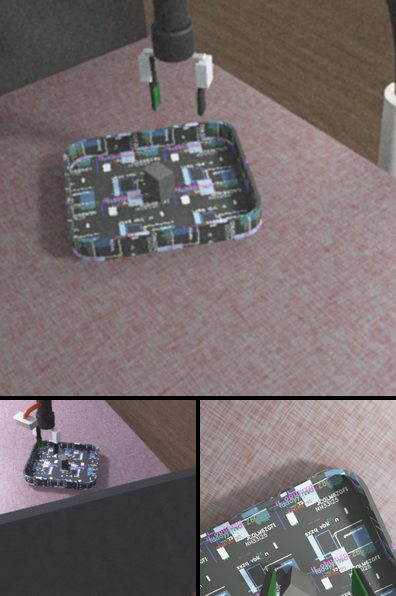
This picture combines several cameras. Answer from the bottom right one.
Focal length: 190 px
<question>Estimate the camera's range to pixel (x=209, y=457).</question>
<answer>approximately 10.2 in</answer>
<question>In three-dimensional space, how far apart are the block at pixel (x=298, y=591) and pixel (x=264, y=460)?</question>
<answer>approximately 6.7 in</answer>
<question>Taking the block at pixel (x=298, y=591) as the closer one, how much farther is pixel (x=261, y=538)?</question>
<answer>approximately 1.4 in</answer>
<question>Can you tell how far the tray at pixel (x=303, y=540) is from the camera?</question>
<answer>approximately 10.7 in</answer>
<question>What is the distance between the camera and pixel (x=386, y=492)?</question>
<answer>approximately 10.3 in</answer>
